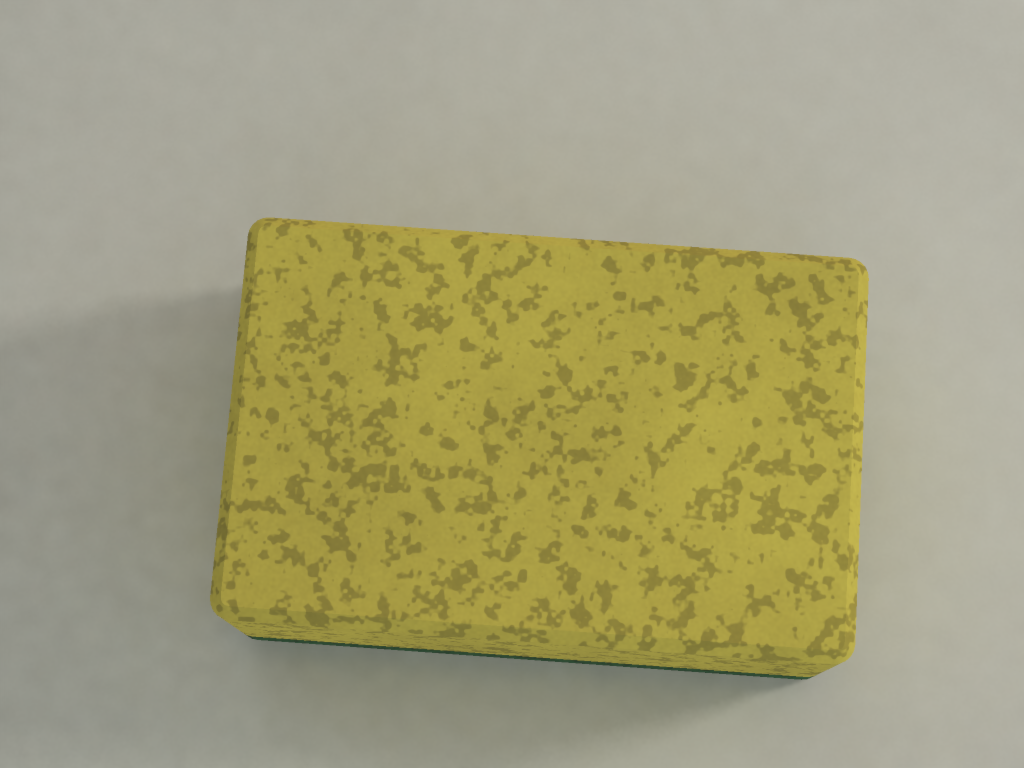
the point at (664, 477) z-depth (cm): 32.6
estimated depth of the sponge at (545, 449) (cm): 32.7
the point at (766, 627) depth (cm): 32.1
the point at (483, 545) distance from viewpoint (cm): 32.4
